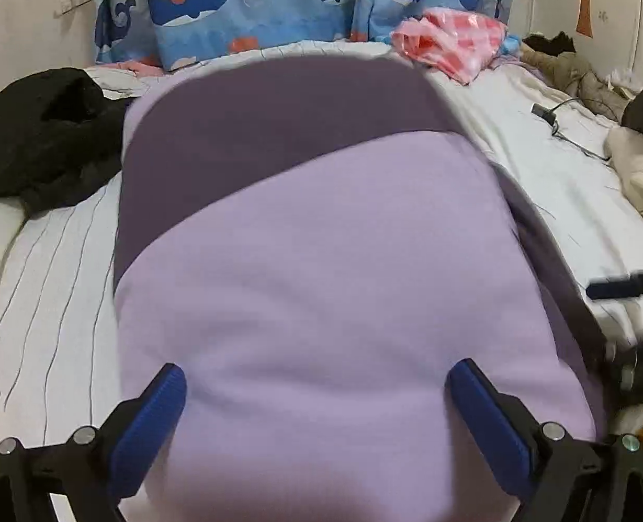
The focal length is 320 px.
Camera-to-pixel (48, 333) range? Reply in plain English. Answer: Approximately 23 centimeters.
Find which of pixel (113, 135) and pixel (512, 45) lies farther from the camera. Reply in plain English. Answer: Pixel (512, 45) is more distant.
what depth is pixel (506, 91) at
Reply in plain English. Answer: 70 centimeters from the camera.
